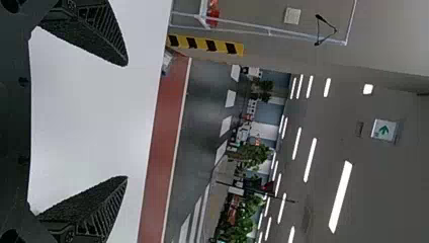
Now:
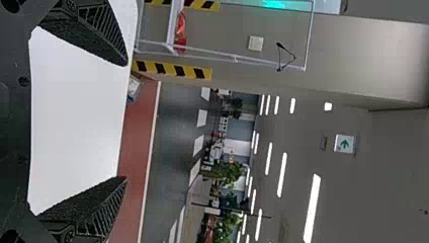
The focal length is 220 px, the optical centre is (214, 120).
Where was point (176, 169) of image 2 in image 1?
[203, 148]
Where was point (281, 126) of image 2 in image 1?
[313, 110]
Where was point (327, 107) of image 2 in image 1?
[366, 90]
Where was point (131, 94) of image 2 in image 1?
[163, 68]
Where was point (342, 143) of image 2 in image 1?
[381, 129]
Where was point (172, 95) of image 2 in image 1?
[202, 72]
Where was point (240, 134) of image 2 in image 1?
[268, 117]
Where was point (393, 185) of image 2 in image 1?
out of view
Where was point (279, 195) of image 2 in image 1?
[306, 181]
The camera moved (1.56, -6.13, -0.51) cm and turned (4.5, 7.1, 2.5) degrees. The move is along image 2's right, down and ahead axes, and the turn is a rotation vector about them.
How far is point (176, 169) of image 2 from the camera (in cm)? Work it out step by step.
Same point in image 1: (203, 148)
Lens distortion: small
With the camera's turn undone = (203, 148) rotated by (-4.5, -7.1, -2.5) degrees = (177, 167)
Shift in y = 167 - 169 = -2 px, too small to triangulate
Depth ~ 487.2 cm
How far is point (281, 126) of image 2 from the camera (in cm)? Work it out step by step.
Same point in image 1: (313, 110)
Lens distortion: small
With the camera's turn undone = (313, 110) rotated by (-4.5, -7.1, -2.5) degrees = (282, 124)
Shift in y = 124 - 126 = -2 px, too small to triangulate
Depth ~ 732.8 cm
